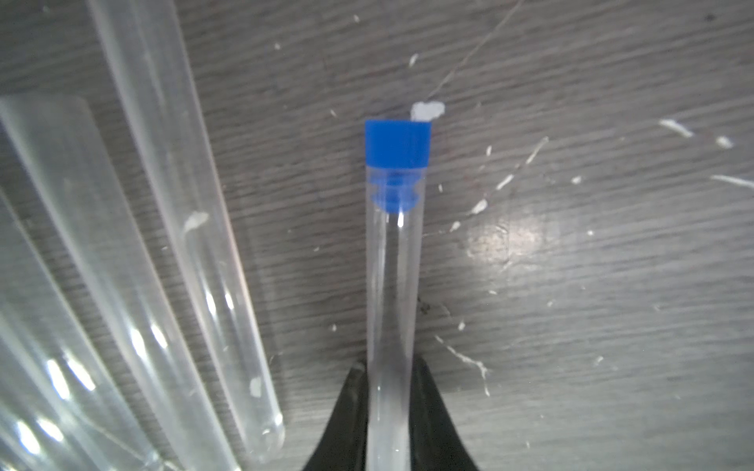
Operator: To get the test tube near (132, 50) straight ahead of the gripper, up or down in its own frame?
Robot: Shift up.
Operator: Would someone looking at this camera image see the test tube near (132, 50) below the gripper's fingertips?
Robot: No.
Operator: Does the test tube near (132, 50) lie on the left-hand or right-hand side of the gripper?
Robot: The answer is left.
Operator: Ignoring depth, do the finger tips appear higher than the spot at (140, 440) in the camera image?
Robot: Yes.
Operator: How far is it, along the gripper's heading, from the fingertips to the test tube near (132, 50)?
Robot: 1.5 centimeters or so.
